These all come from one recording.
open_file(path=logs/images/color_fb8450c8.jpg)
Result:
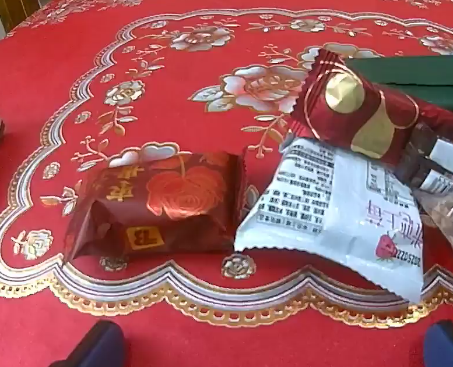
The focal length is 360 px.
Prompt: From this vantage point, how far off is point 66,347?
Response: 11.4 cm

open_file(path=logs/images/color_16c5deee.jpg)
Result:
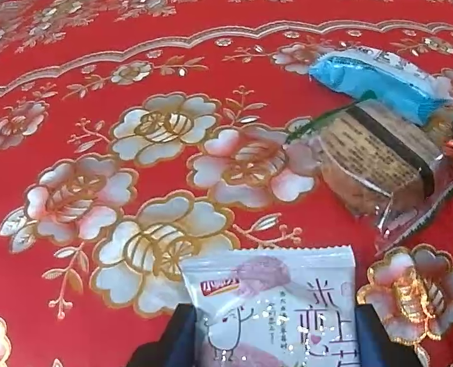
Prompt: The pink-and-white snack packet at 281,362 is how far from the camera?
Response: 9.5 cm

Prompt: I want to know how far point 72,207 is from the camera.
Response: 16.3 cm

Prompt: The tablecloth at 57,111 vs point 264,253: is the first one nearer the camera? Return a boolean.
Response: False

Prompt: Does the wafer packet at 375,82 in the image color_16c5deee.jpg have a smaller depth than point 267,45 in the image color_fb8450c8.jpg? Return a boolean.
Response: True

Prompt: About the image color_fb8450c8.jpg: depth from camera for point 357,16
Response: 28.3 cm

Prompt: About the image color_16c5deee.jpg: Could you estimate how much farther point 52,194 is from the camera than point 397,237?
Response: 3.2 cm

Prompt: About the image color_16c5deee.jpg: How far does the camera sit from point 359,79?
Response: 17.9 cm

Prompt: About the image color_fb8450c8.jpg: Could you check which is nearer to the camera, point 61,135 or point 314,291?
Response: Point 314,291

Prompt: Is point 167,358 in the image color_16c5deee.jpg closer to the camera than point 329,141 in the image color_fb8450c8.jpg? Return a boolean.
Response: True

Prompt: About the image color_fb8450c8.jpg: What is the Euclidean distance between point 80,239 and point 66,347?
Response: 4.1 cm

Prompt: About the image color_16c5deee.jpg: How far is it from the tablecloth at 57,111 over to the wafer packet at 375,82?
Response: 19.3 cm

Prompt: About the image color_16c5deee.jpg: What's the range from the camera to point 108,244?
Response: 14.9 cm

